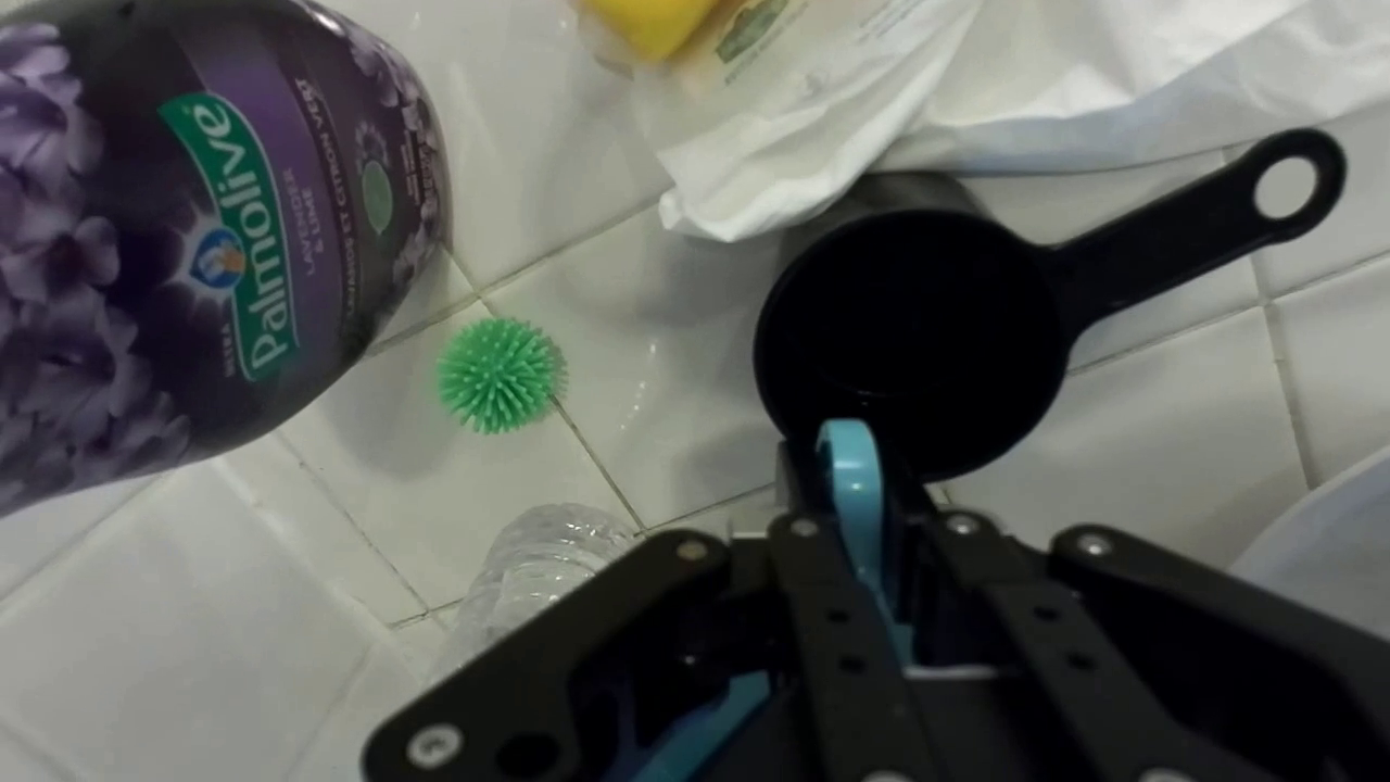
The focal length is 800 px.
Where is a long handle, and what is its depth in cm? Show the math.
Position in the image: (1203, 224)
Endpoints: (1182, 189), (1217, 267)
Span in the image = √((1217 − 1182)² + (267 − 189)²) = 85 px
True span ≈ 2.0 cm
Depth = focal length × true span ÷ span in the image = 800 × 2.0 ÷ 85 = 18.8 cm
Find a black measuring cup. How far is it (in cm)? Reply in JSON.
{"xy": [929, 313], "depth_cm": 24.4}
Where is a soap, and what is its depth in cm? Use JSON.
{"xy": [224, 180], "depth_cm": 15.9}
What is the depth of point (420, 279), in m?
0.276
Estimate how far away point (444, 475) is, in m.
0.314
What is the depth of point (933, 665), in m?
0.124
